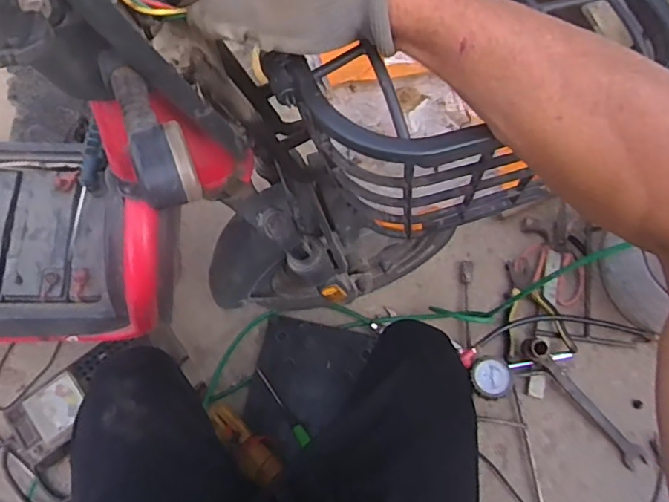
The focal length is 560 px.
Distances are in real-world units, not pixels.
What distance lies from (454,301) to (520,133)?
781mm

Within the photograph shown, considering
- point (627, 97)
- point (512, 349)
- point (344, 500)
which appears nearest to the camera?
point (627, 97)

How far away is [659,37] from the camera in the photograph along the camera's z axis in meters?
0.41

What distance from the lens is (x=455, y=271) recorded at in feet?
3.48

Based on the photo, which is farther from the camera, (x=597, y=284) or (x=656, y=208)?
(x=597, y=284)

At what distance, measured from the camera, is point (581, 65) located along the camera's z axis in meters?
0.29

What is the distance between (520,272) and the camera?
1.10 m

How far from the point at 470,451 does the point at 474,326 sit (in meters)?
0.21

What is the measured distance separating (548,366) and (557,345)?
0.04 metres

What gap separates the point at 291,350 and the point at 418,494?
32.1 cm

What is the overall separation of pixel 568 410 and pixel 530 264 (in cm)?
27.3

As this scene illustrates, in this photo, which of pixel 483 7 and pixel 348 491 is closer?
pixel 483 7

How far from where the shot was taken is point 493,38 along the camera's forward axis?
11.48 inches

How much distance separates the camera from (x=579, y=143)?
0.30 metres

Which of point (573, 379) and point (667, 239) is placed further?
point (573, 379)

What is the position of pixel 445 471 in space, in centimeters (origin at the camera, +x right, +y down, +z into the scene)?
(18.8, 37.4, 95.3)

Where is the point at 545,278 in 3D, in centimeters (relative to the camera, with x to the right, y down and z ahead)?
(40.7, 5.4, 108.5)

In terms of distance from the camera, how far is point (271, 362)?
88.2 centimetres

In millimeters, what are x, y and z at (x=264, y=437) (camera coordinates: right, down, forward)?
(-108, 289, 865)

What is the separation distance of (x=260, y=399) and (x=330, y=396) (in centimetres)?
12.3

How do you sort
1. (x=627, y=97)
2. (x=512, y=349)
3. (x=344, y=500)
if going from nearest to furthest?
(x=627, y=97) → (x=344, y=500) → (x=512, y=349)

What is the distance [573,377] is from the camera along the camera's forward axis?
103.5 cm

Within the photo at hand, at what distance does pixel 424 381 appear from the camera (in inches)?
38.55
